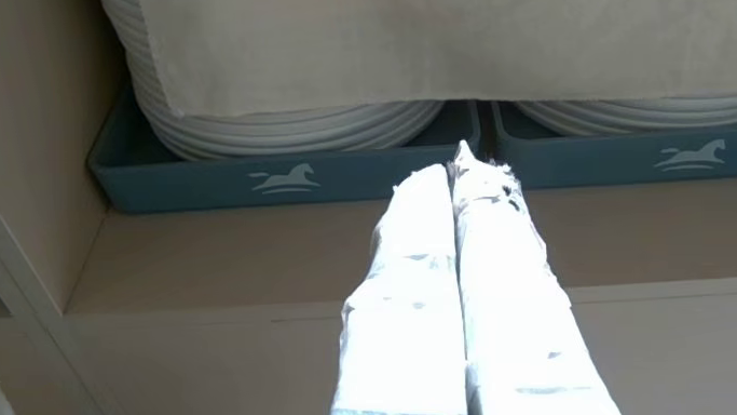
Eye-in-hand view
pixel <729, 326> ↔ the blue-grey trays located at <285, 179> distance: 28.4 centimetres
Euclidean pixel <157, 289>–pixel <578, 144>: 26.8 centimetres
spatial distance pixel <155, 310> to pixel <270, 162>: 11.1 centimetres
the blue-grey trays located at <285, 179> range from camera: 44.3 centimetres
